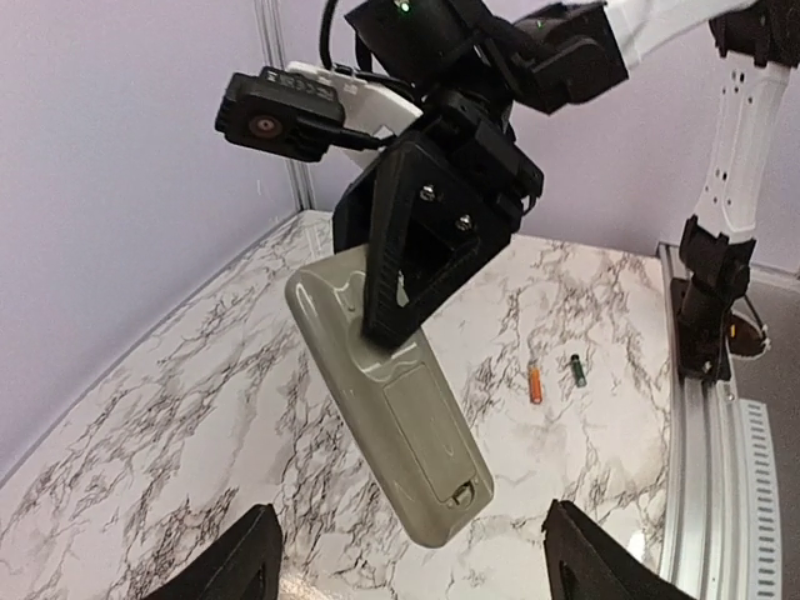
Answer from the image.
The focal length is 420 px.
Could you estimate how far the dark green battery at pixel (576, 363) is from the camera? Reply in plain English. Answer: The camera is 0.442 meters from the dark green battery at pixel (576, 363).
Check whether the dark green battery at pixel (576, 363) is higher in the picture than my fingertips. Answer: Yes.
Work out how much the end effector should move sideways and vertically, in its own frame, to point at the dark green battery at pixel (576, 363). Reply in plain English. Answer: To center the dark green battery at pixel (576, 363) on the tool axis, the gripper moves 0.185 meters right and 0.148 meters down.
